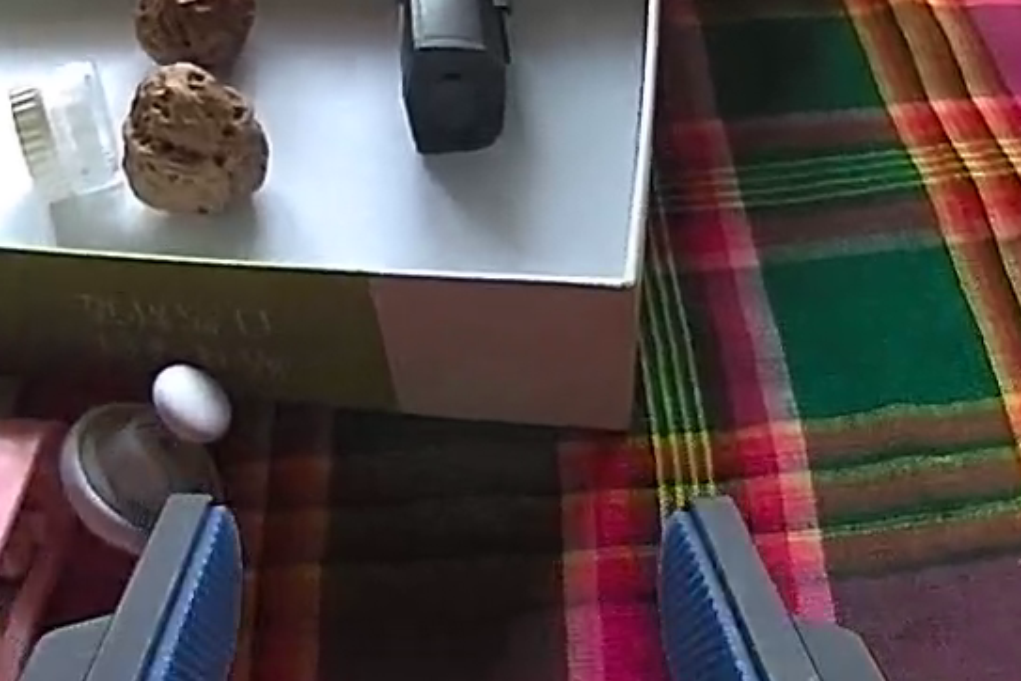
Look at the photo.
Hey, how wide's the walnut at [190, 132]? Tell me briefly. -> Approximately 1.1 inches.
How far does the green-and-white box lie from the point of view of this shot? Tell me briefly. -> I'd say 6.4 inches.
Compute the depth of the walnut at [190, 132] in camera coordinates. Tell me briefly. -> 8.2 inches or so.
